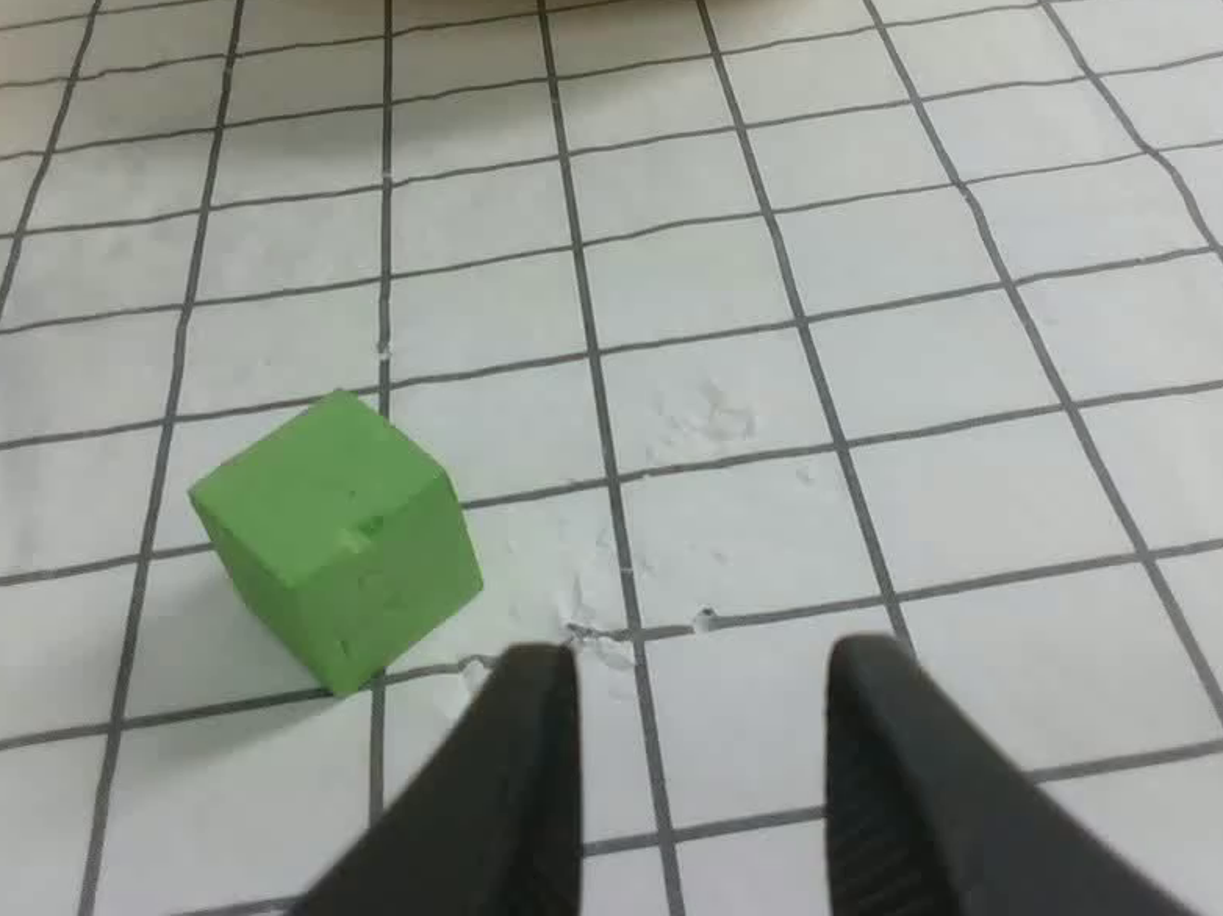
Compute the depth of the green cube in camera coordinates. Measure in mm. Digits only. 250
To pick up the green cube, how wide is it across, in mm? Digits only. 46
